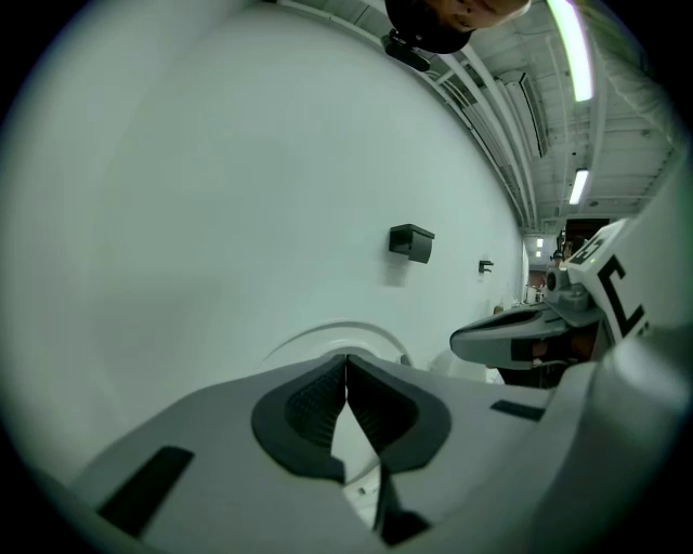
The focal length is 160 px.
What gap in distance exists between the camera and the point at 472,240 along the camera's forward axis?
3.514ft

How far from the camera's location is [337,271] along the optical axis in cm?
53.1

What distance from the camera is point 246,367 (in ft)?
1.335

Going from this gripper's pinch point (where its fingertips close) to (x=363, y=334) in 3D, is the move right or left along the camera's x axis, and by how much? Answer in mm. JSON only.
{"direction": "right", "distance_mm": 23}

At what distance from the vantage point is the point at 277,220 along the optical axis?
0.429 meters

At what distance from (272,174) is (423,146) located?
2.833 feet

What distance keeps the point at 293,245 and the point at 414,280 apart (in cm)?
55.3

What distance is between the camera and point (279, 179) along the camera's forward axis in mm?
417

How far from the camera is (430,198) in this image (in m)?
0.761

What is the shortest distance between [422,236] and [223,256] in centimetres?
66.1

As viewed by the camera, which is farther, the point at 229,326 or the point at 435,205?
the point at 435,205

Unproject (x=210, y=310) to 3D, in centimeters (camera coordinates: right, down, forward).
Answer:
(-35.7, 9.1, 35.9)

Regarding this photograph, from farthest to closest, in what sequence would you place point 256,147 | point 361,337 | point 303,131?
point 303,131 > point 256,147 > point 361,337

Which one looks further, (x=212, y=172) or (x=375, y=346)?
(x=212, y=172)

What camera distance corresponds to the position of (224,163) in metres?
0.337

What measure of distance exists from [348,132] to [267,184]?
0.383 m

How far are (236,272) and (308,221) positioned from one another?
25.0 centimetres

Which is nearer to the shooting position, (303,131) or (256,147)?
(256,147)

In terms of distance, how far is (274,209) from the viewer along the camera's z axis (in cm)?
42.1

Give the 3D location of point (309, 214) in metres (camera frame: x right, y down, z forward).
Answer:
(-0.107, -0.186, 0.471)

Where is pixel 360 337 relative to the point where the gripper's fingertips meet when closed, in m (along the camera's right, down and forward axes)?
(0.017, 0.046, 0.144)

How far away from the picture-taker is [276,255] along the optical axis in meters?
0.437

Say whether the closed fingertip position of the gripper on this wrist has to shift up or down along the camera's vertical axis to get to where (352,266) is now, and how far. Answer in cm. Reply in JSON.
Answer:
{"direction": "up", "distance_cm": 8.5}

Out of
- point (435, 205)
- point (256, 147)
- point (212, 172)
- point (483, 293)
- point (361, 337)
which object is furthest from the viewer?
point (483, 293)

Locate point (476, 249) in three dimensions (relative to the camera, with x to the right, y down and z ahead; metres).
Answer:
(1.102, -0.221, 1.128)

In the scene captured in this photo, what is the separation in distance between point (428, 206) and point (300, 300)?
765mm

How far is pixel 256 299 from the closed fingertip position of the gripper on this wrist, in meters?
0.399
